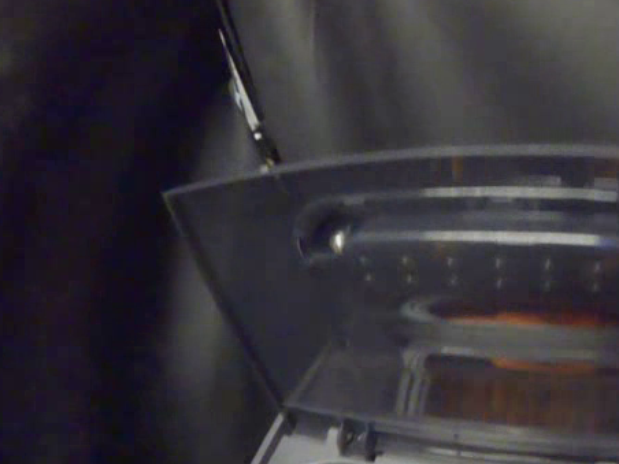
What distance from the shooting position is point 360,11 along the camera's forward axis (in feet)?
1.124

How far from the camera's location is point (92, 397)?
1.055 feet

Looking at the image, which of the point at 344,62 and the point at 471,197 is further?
the point at 344,62

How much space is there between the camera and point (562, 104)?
31.6 cm

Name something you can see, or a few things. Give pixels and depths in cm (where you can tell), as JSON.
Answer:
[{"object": "black cloth wall", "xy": [414, 32], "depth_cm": 34.6}, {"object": "handle bar", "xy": [510, 244]}, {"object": "lid", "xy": [522, 304]}]

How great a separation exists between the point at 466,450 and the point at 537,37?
358 millimetres

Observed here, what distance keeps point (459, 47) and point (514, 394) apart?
1.029ft

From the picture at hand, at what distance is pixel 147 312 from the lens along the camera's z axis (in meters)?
0.368

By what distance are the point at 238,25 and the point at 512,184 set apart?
1.082 feet

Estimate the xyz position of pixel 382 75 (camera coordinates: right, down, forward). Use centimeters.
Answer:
(5.4, -16.0, 37.6)

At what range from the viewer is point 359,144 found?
16.26 inches

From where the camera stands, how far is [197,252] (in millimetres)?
241

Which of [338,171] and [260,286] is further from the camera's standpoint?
[260,286]

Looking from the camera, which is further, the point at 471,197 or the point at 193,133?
the point at 193,133

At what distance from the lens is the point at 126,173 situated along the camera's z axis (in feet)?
1.103

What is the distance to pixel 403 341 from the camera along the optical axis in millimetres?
205

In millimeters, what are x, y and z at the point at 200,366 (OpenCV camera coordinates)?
(-111, 139, 408)

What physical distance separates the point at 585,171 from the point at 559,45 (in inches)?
10.12
